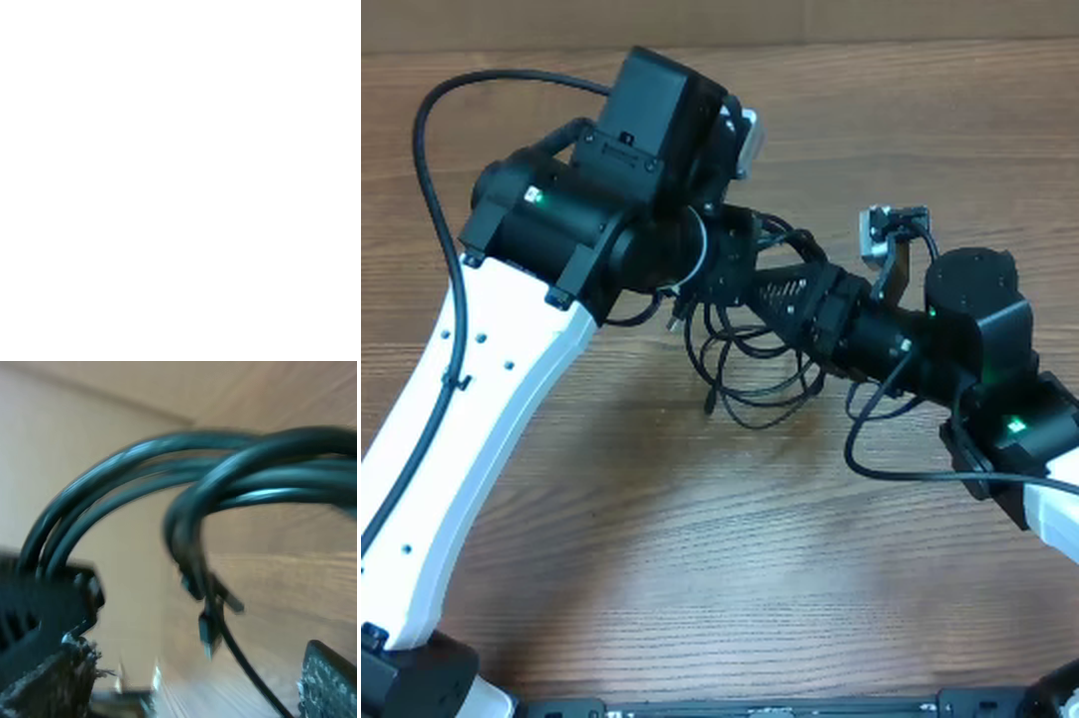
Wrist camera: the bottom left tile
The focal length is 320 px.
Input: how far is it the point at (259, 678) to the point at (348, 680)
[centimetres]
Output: approx 41.0 centimetres
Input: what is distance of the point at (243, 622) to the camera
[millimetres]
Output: Estimated at 514 millimetres.
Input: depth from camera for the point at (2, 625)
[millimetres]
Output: The camera is 95 millimetres from the point at (2, 625).
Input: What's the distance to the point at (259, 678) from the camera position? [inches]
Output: It's 17.1 inches away.
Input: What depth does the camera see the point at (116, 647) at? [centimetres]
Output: Maybe 86.9 centimetres.
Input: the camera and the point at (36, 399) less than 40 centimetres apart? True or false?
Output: False
